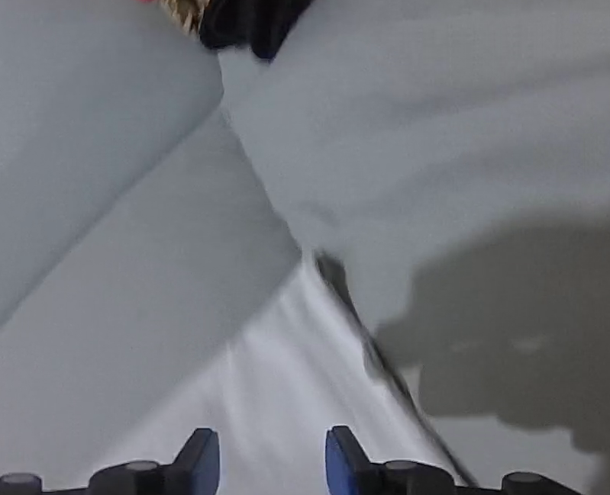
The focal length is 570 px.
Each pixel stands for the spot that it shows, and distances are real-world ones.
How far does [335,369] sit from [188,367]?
0.12 metres

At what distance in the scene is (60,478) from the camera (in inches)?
13.59

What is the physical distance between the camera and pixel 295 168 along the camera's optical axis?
1.052ft

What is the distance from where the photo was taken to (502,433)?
167 mm

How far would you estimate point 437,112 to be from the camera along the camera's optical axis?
0.23 m

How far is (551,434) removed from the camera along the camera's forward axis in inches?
6.04

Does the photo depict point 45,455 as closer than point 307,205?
No

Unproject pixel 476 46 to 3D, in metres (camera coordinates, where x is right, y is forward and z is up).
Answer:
(0.074, 0.227, 0.088)

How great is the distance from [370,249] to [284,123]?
0.427 feet

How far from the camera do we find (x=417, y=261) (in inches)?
8.64

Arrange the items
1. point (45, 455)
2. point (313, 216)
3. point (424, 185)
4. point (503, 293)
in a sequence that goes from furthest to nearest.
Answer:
point (45, 455)
point (313, 216)
point (424, 185)
point (503, 293)

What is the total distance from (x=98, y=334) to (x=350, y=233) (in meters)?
0.24

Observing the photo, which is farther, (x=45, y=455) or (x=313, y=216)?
(x=45, y=455)

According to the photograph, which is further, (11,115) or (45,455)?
(11,115)

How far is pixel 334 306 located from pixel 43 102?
40.2 centimetres

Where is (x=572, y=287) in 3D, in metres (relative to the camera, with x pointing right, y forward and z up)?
(0.084, 0.164, -0.011)

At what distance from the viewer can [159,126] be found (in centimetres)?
51.6

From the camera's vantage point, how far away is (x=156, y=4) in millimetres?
475

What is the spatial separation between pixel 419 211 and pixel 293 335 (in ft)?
0.28

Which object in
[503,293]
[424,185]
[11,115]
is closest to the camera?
[503,293]

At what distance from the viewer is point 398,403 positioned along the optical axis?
0.20m

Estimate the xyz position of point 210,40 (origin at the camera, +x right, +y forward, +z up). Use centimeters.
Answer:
(-6.9, 40.6, 15.8)

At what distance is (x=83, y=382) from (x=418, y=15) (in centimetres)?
33.3
